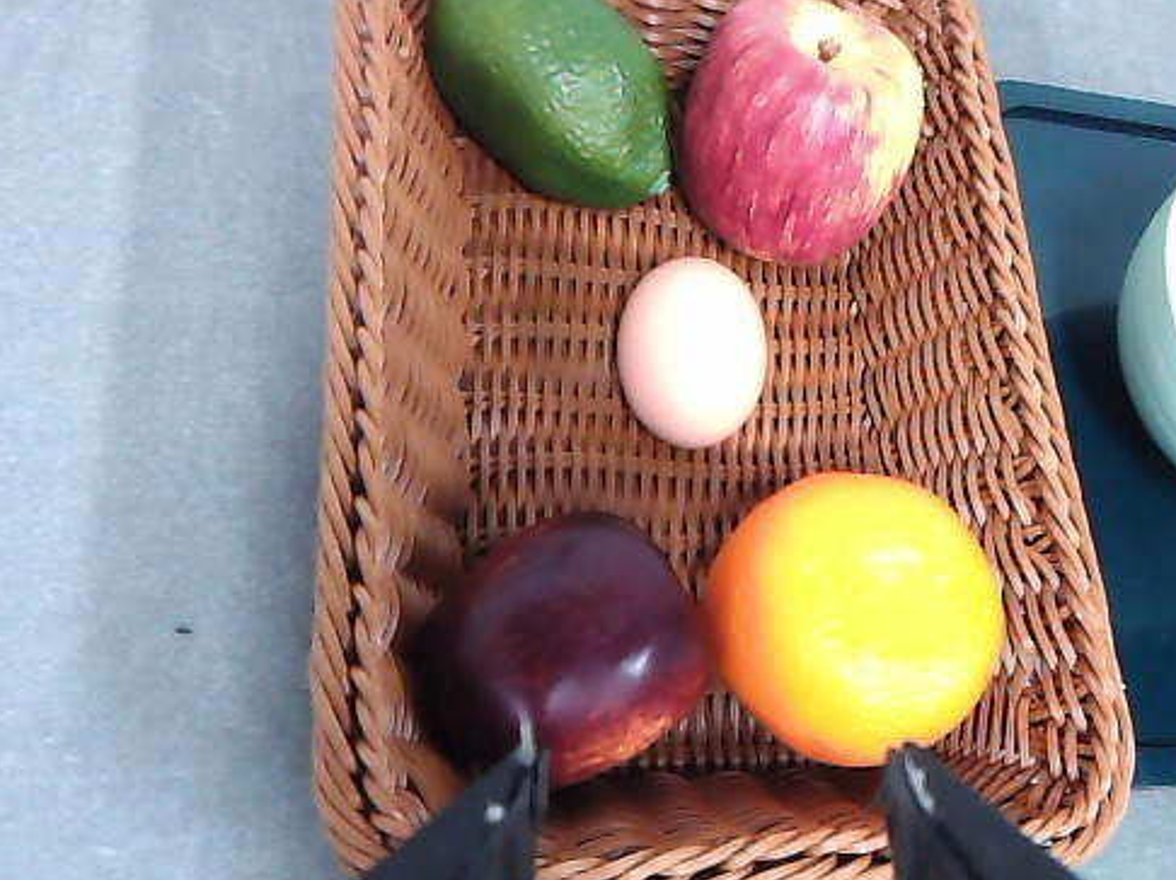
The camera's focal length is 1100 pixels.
Input: To grasp the bright orange round fruit located at (855, 608), what opening width is needed?
Output: 2.9 inches
Input: To grasp the dark purple-red fruit located at (569, 637), what opening width is needed?
Output: 2.6 inches
Input: Range to the dark purple-red fruit located at (569, 637)?
Output: 9.6 inches
